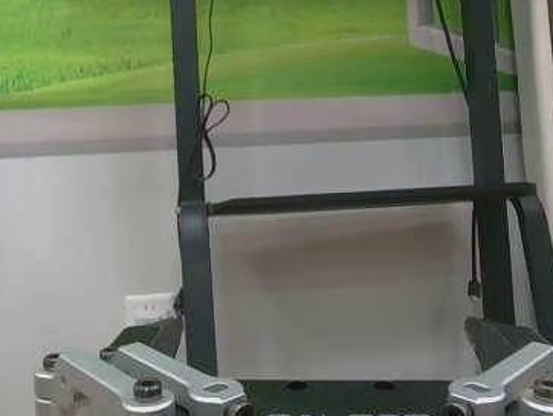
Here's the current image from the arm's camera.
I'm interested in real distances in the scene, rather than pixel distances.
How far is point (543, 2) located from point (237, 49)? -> 54.9 cm.
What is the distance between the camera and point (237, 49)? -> 109.0 cm.
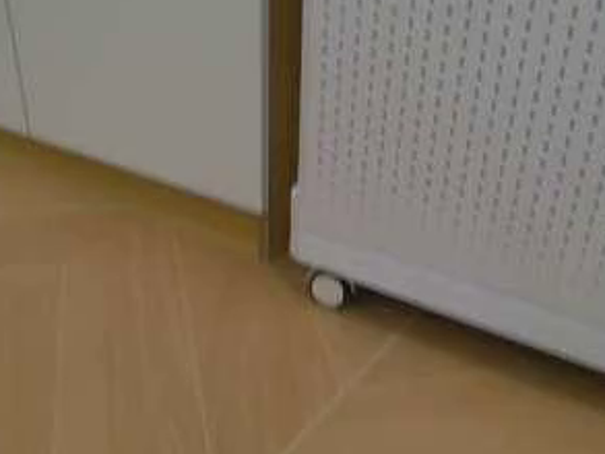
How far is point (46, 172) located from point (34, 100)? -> 13.5 cm.
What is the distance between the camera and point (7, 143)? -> 124.7 cm.
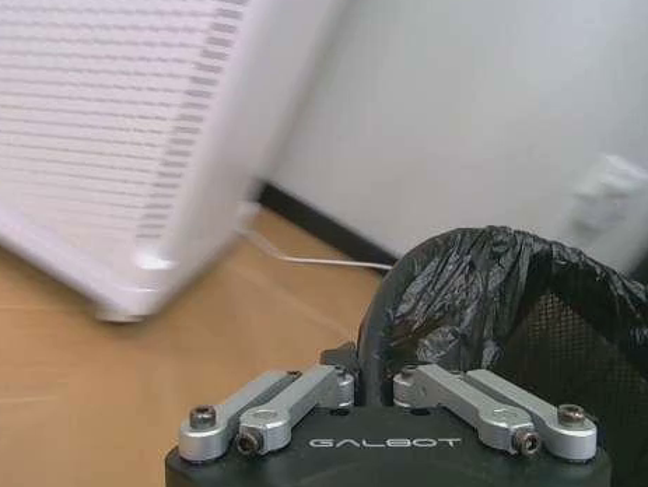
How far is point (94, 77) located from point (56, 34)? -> 5.8 cm.
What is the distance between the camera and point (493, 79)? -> 95.4 cm.
